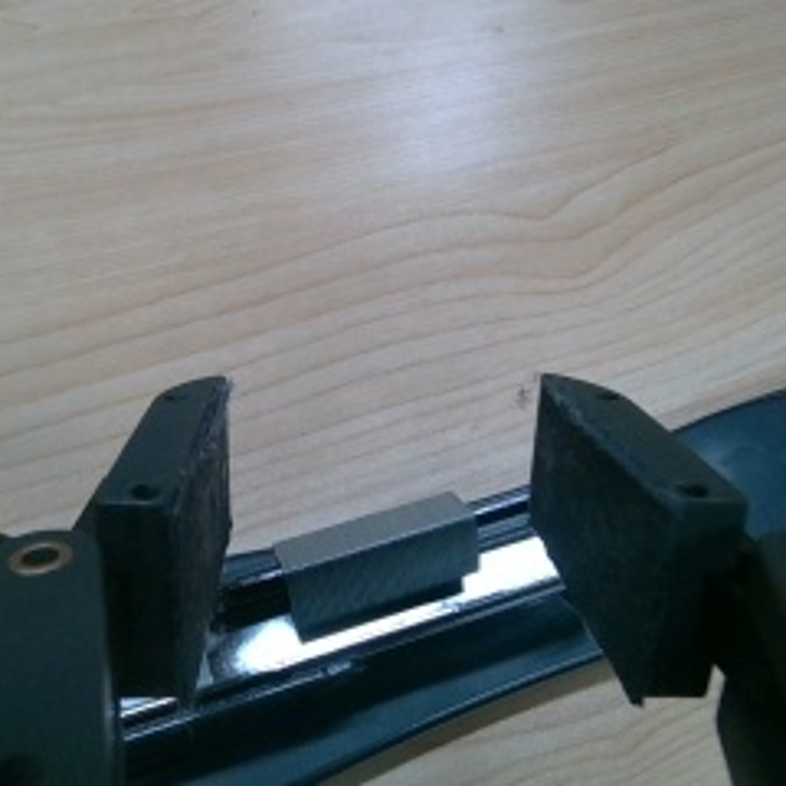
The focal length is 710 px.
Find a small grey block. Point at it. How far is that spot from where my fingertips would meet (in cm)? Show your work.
Where the fingertips would meet: pixel (369, 439), depth ≈ 11.4 cm
Small grey block: pixel (374, 558), depth ≈ 12.1 cm
Ahead = object depth − fingertip depth = 12.1 − 11.4 = 0.7 cm
Right of the fingertips ≈ 0.2 cm
Down from the fingertips ≈ 2.1 cm
Distance = √(ahead² + right² + down²) = √(0.7² + 0.2² + 2.1²) = 2.2 cm
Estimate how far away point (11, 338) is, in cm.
20.0
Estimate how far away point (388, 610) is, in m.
0.121
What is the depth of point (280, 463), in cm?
18.0
